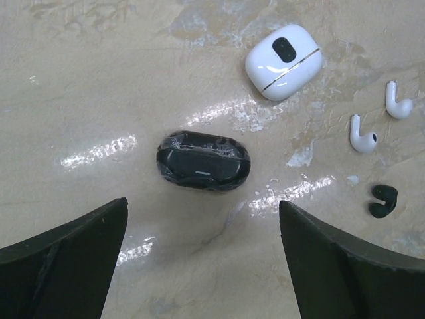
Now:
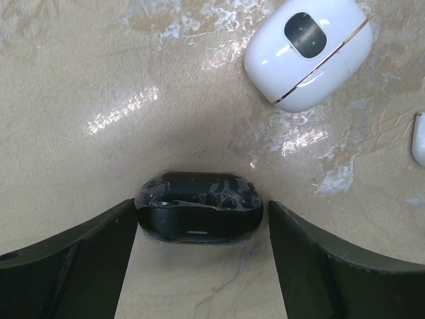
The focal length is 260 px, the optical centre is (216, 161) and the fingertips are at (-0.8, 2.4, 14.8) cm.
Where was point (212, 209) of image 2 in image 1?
[216, 154]
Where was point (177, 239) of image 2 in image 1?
[186, 178]
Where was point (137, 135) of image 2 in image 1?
[163, 106]
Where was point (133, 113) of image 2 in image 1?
[162, 90]
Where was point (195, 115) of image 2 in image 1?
[207, 98]
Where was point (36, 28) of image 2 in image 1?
[107, 25]
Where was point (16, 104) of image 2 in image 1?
[77, 72]
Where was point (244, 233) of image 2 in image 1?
[236, 179]
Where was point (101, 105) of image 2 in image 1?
[141, 81]
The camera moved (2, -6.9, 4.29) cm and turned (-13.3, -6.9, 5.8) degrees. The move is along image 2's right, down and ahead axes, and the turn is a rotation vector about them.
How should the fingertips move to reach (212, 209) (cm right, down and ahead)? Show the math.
In image 1: (216, 154)
Lens distortion: small
Corrected for the turn = (216, 154) rotated by (13.3, 6.9, -5.8) degrees = (244, 90)
Disparity in y = 90 - 209 = -119 px
Pixels from centre = 90 - 161 = -71 px
Depth = (focal length * move down - pixels from centre * move ahead) / disparity = (260 * (-6.9) - (-71) * 4.29) / (-119) = (-1794 - (-304.59)) / (-119) = -1489.41 / (-119) = 12.5 cm
Right of the camera = (x - centre x) * depth / focal length = (212 - 216) * 12.5 / 260 = -0.2 cm
Down from the camera = (y - centre y) * depth / focal length = (209 - 161) * 12.5 / 260 = 2.3 cm
Offset = (right, down, depth) - fingertips = (-0.2, 2.3, 12.5) - (-0.8, 2.4, 14.8) = (0.6, -0.1, -2.3) cm
Between the fingers? no
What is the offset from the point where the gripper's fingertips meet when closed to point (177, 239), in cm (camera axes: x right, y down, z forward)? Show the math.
In image 1: (186, 178)
Lens distortion: small
Corrected for the turn = (186, 178) rotated by (13.3, 6.9, -5.8) degrees = (216, 119)
Disparity in y = 119 - 239 = -120 px
Pixels from centre = 119 - 161 = -42 px
Depth = (focal length * move down - pixels from centre * move ahead) / disparity = (260 * (-6.9) - (-42) * 4.29) / (-120) = (-1794 - (-180.18)) / (-120) = -1613.82 / (-120) = 13.4 cm
Right of the camera = (x - centre x) * depth / focal length = (177 - 216) * 13.4 / 260 = -2.0 cm
Down from the camera = (y - centre y) * depth / focal length = (239 - 161) * 13.4 / 260 = 4.0 cm
Offset = (right, down, depth) - fingertips = (-2.0, 4.0, 13.4) - (-0.8, 2.4, 14.8) = (-1.2, 1.6, -1.4) cm
Between the fingers? yes
